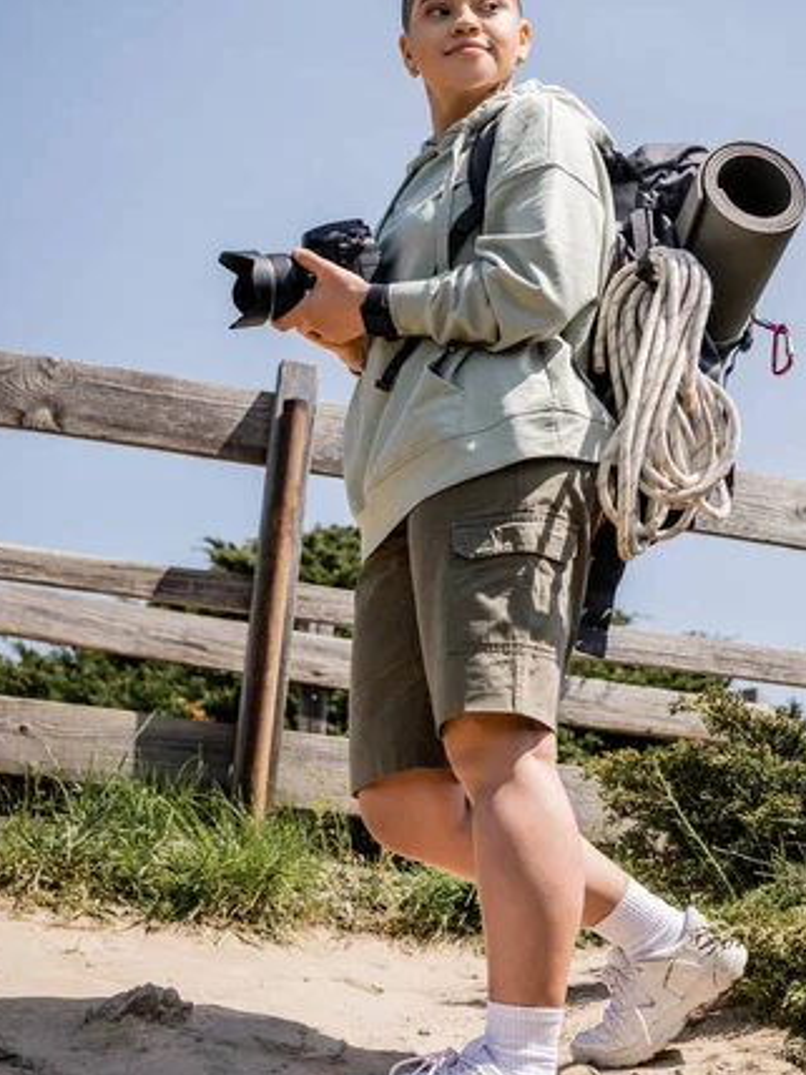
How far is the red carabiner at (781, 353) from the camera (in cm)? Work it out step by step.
Endpoints: (782, 323), (782, 377)
True span ≈ 10.4 cm
Span in the image = 377 − 323 = 54 px
Focal length ≈ 1600 px
Distance from the camera = focal length × true span / span in the image = 1600 × 10.4 / 54 = 308.1 cm
